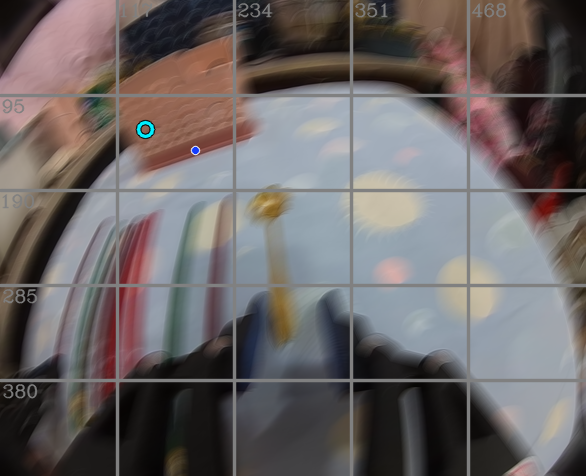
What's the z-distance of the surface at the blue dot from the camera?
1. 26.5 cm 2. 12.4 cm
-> 1
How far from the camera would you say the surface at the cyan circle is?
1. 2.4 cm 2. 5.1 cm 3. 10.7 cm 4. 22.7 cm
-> 4
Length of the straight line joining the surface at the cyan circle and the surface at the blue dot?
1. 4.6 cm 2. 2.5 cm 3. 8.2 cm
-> 3
